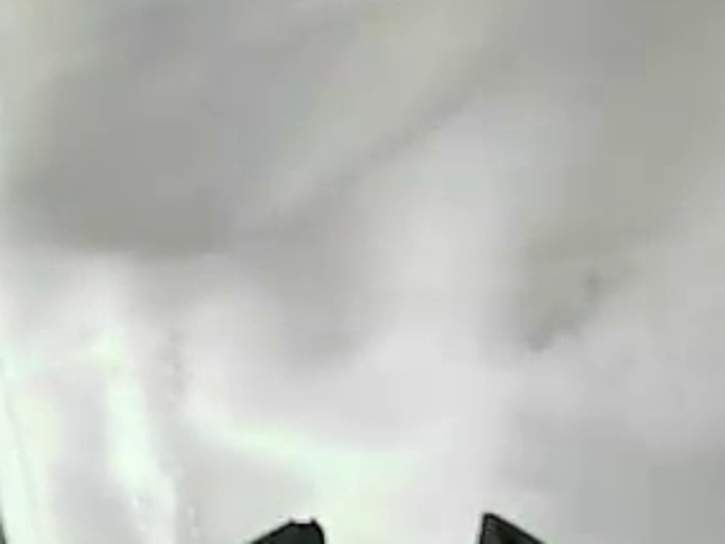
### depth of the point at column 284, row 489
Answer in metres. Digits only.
0.154

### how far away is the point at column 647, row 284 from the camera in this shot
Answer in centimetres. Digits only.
13.9

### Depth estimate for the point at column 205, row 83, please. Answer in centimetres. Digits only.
12.0

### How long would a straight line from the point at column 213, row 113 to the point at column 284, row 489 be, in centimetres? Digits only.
5.6

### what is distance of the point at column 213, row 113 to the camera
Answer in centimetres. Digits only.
12.2

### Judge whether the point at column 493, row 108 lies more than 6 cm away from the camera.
Yes

